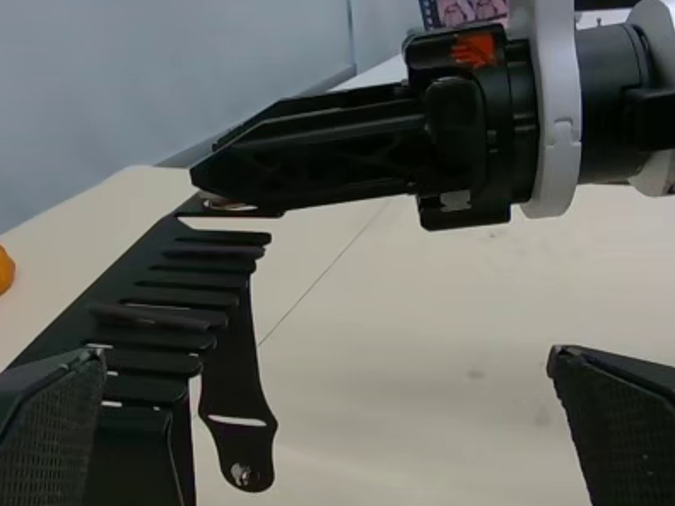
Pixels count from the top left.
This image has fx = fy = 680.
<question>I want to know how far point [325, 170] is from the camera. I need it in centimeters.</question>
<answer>Somewhere near 20.3 cm.</answer>
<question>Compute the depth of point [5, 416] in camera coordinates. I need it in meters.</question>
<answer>It's 0.068 m away.</answer>
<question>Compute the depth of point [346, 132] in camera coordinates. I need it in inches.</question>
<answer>7.9 in or so.</answer>
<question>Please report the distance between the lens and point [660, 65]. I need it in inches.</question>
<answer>Maybe 8.2 in.</answer>
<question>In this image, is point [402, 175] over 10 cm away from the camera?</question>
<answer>Yes</answer>
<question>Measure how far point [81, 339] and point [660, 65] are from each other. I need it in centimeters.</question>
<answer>Just about 18.0 cm.</answer>
